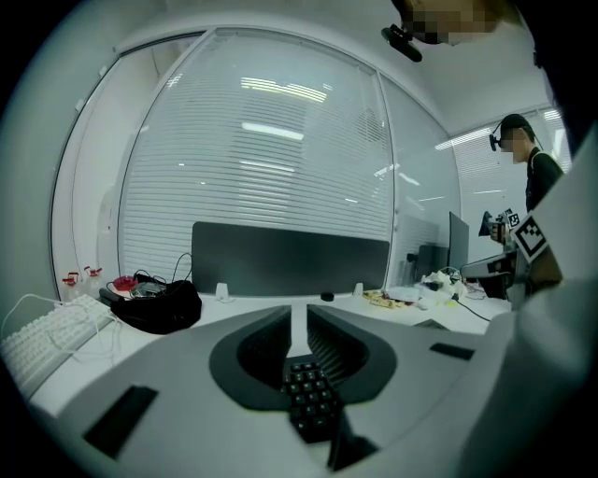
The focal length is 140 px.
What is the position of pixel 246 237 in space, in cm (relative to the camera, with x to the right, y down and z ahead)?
(-16.7, -0.4, 43.1)

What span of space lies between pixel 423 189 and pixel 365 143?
533 millimetres

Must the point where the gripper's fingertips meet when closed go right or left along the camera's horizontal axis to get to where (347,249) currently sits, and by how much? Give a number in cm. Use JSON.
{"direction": "right", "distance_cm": 18.1}

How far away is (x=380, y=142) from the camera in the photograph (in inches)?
24.23

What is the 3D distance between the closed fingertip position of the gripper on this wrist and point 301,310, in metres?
0.36

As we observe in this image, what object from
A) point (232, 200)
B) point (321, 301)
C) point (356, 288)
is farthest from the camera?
point (356, 288)

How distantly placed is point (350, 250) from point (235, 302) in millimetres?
458

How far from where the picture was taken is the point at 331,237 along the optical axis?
51.1 centimetres

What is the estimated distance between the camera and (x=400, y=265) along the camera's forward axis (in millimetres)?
674

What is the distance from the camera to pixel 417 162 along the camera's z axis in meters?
0.70

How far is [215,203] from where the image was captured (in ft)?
1.40

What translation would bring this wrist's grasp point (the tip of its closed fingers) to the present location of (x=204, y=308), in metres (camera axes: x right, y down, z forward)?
(-0.284, 0.151, 0.232)

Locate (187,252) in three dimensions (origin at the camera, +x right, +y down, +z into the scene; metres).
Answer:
(-0.377, 0.046, 0.404)

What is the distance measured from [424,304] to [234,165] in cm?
89.6

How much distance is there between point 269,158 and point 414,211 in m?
0.84

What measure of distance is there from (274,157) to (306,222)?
272 millimetres

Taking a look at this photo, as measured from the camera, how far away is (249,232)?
1.419 ft

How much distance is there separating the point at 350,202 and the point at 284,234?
326 mm

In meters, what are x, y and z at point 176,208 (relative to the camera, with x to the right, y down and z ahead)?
(-0.417, -0.103, 0.386)

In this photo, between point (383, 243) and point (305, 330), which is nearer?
point (305, 330)

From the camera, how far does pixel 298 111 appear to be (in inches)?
19.22

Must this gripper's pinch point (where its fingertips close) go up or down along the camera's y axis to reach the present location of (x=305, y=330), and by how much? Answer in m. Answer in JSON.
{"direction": "down", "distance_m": 0.184}

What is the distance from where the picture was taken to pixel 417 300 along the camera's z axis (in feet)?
1.47

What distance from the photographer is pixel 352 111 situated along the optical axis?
56.4 cm

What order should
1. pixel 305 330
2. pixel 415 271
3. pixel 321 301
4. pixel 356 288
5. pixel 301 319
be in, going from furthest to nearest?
pixel 415 271 → pixel 356 288 → pixel 321 301 → pixel 301 319 → pixel 305 330

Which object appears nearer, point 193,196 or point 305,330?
point 305,330

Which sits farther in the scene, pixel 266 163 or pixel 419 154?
pixel 419 154
